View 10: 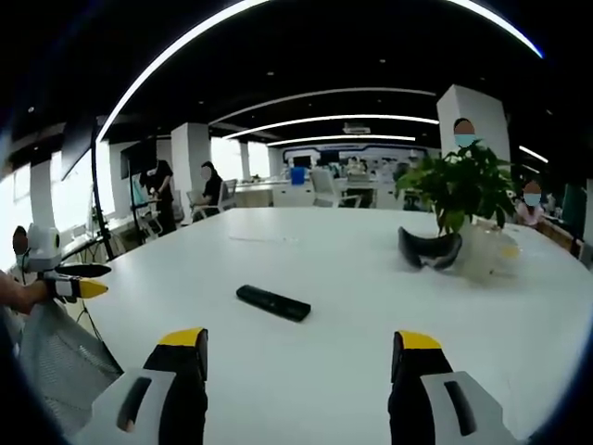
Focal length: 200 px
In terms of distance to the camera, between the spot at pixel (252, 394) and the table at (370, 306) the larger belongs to the table at (370, 306).
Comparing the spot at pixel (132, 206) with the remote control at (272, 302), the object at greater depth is the spot at pixel (132, 206).
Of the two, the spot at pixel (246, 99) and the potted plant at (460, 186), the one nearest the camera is the potted plant at (460, 186).
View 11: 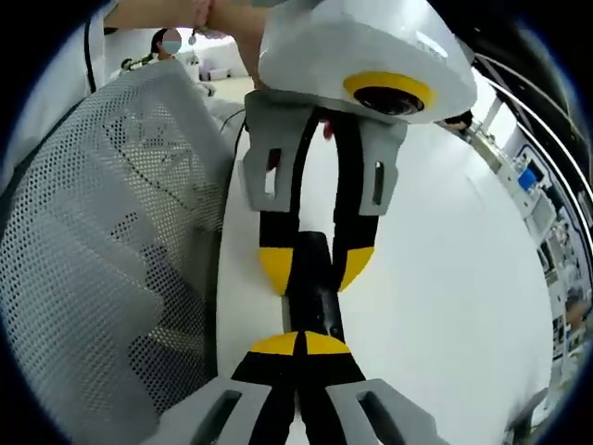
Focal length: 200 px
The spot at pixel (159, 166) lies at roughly 0.140 m from the camera.
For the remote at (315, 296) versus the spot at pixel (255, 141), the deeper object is the remote at (315, 296).
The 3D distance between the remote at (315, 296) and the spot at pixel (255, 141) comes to 0.114 m.
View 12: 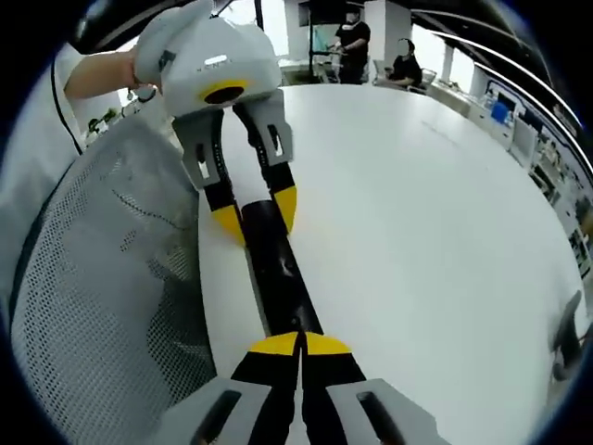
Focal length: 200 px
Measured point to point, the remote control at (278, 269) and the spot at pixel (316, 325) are 0.056 m apart.
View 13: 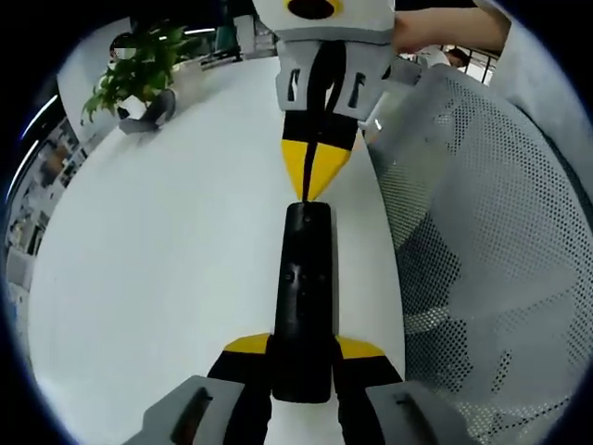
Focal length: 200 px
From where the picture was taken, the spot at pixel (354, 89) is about 0.096 m away.
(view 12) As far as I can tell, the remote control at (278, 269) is 0.160 m from the camera.
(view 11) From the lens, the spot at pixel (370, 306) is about 0.158 m away.
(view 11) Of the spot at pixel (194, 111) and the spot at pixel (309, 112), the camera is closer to the spot at pixel (309, 112).
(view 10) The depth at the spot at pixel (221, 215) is 1.159 m.
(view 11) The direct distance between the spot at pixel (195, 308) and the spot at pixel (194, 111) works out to 0.210 m.
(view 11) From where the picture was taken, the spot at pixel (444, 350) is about 0.138 m away.
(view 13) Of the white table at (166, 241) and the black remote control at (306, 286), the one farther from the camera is the white table.
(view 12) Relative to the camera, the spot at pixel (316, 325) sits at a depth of 0.136 m.
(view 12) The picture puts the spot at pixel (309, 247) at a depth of 0.191 m.
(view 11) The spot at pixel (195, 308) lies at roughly 0.153 m from the camera.
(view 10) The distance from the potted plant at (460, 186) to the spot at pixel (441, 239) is 0.142 m.
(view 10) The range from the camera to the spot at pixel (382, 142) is 4.368 m.
